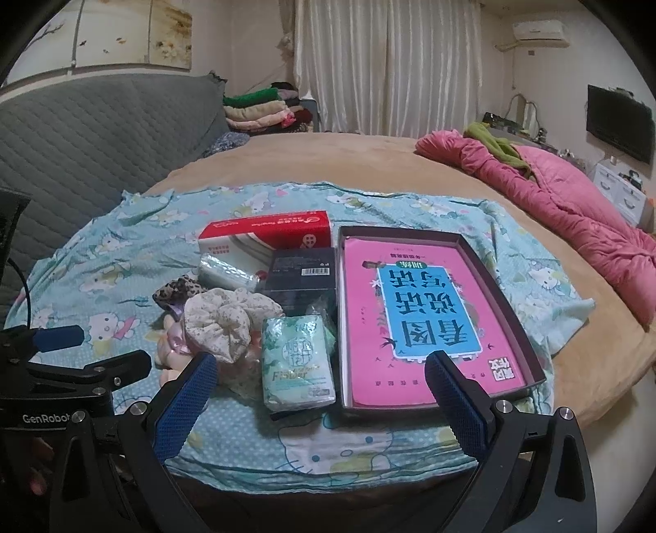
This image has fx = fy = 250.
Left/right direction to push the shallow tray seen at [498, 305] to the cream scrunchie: left.
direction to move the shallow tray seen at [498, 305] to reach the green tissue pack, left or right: left
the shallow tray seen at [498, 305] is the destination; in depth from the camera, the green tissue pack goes farther
